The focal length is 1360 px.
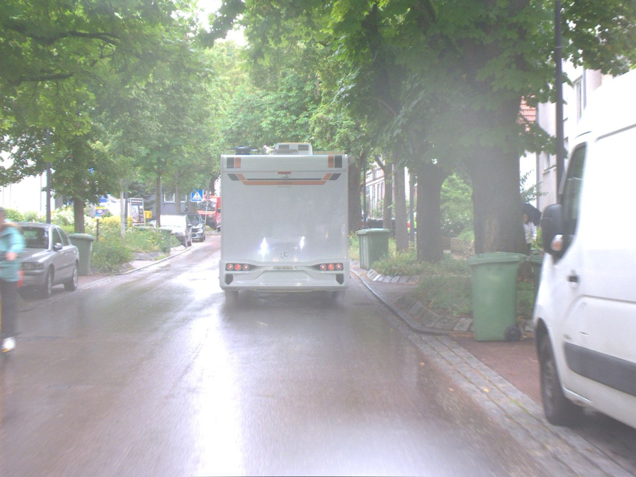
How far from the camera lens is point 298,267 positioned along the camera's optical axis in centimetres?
2286

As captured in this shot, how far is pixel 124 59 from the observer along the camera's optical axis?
27.0 meters

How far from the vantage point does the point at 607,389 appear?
852cm

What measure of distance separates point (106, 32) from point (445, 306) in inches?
395

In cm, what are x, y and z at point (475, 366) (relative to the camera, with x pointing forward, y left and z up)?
(1432, -165, -133)

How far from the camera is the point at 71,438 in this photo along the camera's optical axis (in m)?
9.52

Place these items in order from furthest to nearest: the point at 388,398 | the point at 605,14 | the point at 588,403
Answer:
the point at 605,14, the point at 388,398, the point at 588,403

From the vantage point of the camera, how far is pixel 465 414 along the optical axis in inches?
427

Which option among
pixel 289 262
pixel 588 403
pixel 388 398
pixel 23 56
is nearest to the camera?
pixel 588 403

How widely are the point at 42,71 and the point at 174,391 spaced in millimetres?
16150

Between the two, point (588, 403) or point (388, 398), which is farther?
point (388, 398)

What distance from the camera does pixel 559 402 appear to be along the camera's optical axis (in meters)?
10.0

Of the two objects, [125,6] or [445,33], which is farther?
[125,6]

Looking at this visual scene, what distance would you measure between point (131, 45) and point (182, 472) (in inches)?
702

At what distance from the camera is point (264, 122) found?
5672 centimetres

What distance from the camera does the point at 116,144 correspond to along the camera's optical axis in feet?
151

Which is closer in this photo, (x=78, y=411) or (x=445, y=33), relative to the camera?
(x=78, y=411)

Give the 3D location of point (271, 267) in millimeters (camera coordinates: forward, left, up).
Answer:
(22862, 776, -488)

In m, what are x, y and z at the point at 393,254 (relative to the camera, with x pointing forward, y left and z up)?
(34.74, -1.92, -0.42)

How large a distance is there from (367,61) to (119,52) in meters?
6.51

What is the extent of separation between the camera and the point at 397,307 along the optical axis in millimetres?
23009

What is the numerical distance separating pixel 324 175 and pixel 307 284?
72.5 inches

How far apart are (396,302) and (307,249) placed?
74.9 inches
